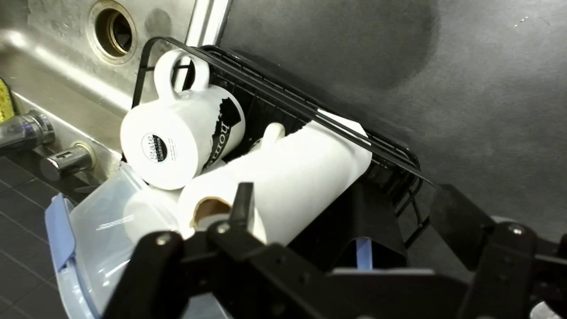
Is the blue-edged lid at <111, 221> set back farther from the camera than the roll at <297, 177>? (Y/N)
Y
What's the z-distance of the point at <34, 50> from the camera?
68.0cm
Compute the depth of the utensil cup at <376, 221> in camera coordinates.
28.6cm
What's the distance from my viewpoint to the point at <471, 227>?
12.7cm
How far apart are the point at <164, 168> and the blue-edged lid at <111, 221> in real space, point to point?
6.8cm
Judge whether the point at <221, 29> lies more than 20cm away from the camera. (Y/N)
Y
